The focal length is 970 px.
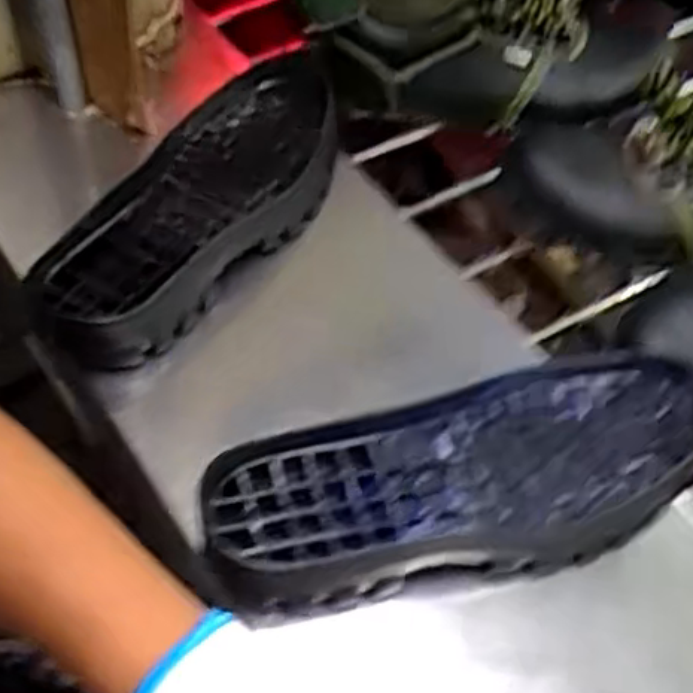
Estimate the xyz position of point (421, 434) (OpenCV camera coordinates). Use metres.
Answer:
(0.040, 0.047, 0.520)

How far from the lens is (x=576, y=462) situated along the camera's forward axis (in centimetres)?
51.8

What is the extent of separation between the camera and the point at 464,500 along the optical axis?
0.500 metres

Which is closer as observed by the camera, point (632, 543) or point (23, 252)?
point (632, 543)

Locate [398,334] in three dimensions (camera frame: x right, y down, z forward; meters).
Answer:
(0.040, -0.009, 0.749)

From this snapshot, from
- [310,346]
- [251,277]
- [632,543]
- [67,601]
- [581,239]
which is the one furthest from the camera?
[310,346]

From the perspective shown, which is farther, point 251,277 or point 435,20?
point 435,20

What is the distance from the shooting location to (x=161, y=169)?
23.96 inches

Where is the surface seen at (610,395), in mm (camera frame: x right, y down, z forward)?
(149, 28, 548)

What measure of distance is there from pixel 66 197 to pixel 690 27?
544 millimetres

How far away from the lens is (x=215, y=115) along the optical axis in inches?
26.66

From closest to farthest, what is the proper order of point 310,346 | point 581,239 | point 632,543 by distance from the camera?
point 632,543 < point 581,239 < point 310,346

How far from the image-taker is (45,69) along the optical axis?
2.341 ft

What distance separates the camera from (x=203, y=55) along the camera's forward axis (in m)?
0.751

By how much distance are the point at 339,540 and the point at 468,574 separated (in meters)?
0.070

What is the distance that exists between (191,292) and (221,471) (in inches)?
5.21

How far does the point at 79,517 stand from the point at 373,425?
166mm

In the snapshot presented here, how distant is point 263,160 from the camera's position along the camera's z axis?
2.152 feet

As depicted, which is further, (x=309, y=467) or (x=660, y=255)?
(x=660, y=255)

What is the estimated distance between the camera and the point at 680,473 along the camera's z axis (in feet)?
1.647

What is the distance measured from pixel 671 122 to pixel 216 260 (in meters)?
0.298

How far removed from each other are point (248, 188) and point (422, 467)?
0.233 metres

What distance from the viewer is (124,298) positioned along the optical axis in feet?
1.852
